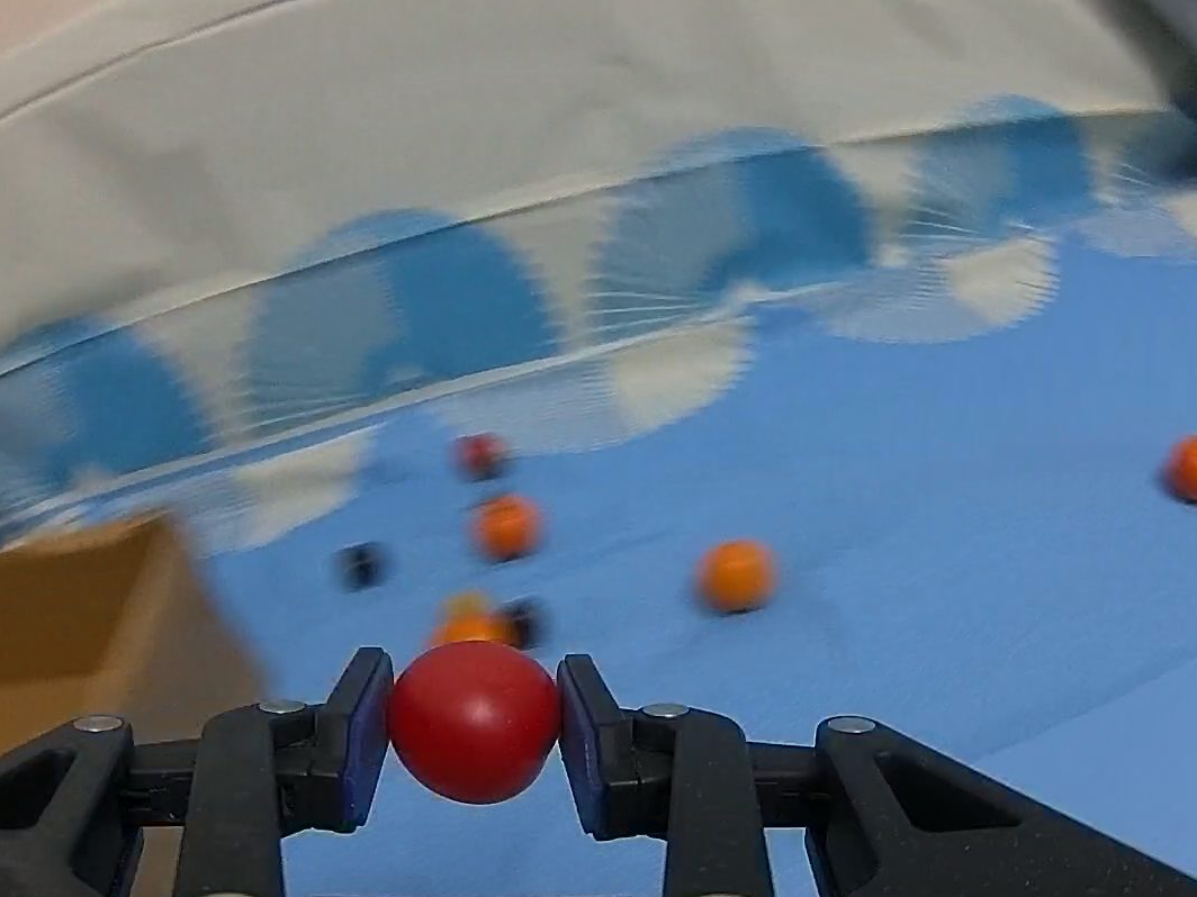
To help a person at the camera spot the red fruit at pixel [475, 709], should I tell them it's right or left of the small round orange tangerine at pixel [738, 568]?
left
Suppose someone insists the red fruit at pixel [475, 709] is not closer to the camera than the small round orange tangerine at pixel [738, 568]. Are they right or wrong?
wrong
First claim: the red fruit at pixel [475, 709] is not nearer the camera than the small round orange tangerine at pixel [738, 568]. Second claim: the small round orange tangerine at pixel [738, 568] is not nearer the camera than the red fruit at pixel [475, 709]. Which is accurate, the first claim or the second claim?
the second claim
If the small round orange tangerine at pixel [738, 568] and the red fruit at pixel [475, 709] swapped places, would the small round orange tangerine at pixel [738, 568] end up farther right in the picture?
no
